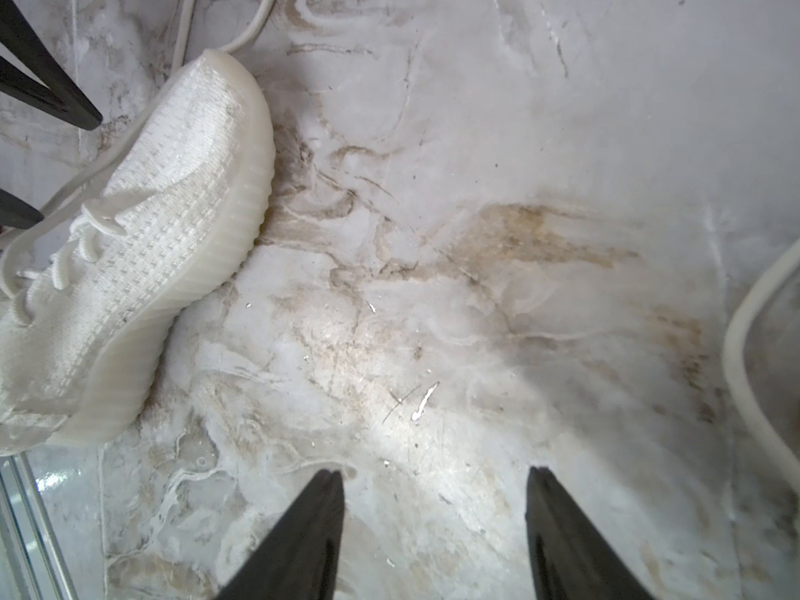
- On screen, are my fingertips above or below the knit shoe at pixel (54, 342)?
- below
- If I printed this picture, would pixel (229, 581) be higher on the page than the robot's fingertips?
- no
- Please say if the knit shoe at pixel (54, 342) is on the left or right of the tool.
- left
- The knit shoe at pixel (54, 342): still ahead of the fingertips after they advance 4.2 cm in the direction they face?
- yes
